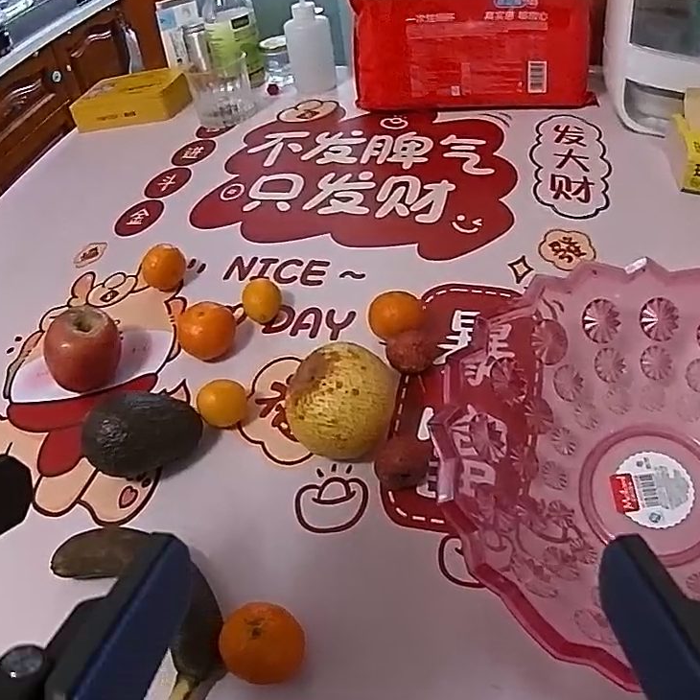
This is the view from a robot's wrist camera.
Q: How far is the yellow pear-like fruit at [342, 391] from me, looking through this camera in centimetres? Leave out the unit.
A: 33.2
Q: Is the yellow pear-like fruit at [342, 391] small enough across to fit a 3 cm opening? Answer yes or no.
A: no
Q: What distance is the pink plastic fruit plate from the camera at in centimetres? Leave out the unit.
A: 36.2
